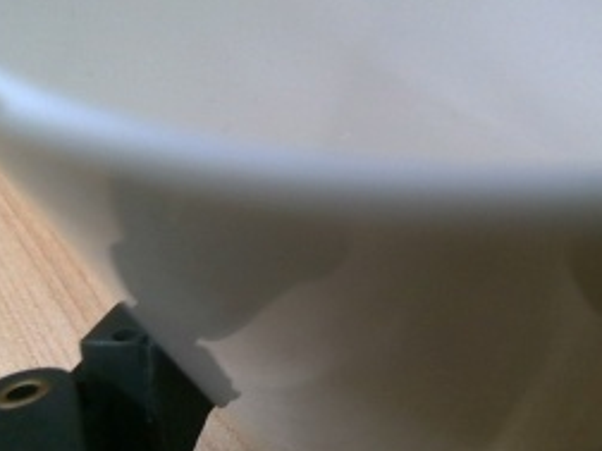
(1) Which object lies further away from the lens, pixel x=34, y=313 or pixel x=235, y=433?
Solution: pixel x=34, y=313
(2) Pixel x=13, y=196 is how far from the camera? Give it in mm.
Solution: 169 millimeters
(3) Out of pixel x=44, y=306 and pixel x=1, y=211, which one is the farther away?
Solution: pixel x=1, y=211
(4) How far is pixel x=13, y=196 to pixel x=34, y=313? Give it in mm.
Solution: 47 millimeters
